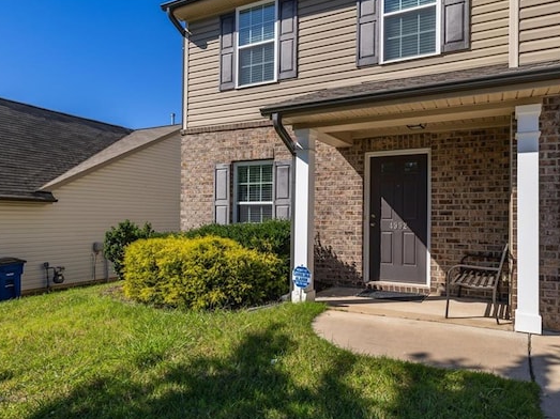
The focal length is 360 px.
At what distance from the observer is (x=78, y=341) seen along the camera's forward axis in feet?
14.0

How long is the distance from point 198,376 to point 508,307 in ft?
13.2

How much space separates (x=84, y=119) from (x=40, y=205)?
656cm

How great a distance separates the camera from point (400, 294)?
18.8ft

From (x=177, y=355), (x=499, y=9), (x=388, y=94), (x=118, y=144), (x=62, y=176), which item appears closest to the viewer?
(x=177, y=355)

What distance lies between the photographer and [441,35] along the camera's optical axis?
5444mm

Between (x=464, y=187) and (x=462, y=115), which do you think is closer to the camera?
(x=462, y=115)

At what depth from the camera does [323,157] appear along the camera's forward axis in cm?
663

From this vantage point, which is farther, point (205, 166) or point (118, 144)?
point (118, 144)

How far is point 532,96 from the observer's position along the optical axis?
378 cm

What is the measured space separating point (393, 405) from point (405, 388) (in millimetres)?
254

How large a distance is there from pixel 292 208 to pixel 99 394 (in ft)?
10.8

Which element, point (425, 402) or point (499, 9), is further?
point (499, 9)

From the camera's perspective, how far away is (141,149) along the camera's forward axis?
42.9 feet

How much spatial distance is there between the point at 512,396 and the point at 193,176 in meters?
6.96

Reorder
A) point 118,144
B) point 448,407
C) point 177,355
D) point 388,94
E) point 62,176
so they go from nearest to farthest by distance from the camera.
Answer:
point 448,407
point 177,355
point 388,94
point 62,176
point 118,144

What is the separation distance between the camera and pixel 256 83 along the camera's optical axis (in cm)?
733

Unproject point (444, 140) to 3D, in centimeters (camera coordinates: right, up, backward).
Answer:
(262, 110, -565)

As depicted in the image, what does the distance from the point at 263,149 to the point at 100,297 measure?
3.99 meters

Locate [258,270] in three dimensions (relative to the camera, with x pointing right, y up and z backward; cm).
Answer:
(-31, -93, -549)

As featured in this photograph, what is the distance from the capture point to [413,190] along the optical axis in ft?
19.5

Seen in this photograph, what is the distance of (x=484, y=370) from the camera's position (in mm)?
2901

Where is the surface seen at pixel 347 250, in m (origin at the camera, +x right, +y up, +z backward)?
(1.20, -0.73, -6.37)
